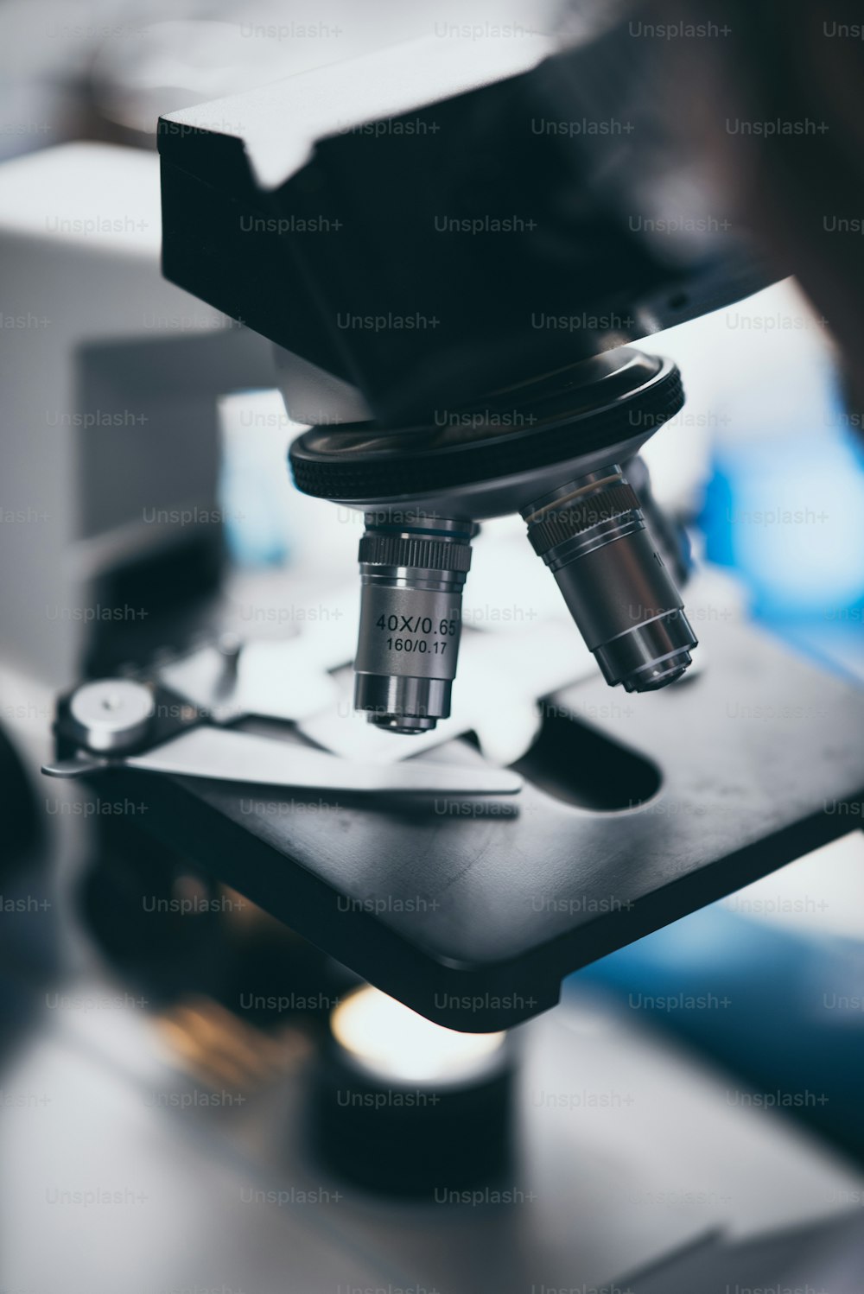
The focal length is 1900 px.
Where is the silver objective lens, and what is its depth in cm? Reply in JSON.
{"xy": [613, 580], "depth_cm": 37.7}
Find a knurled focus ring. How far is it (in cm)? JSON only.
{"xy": [414, 553], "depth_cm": 38.1}
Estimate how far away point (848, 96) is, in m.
0.276
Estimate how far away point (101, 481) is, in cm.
47.0
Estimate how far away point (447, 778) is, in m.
0.439
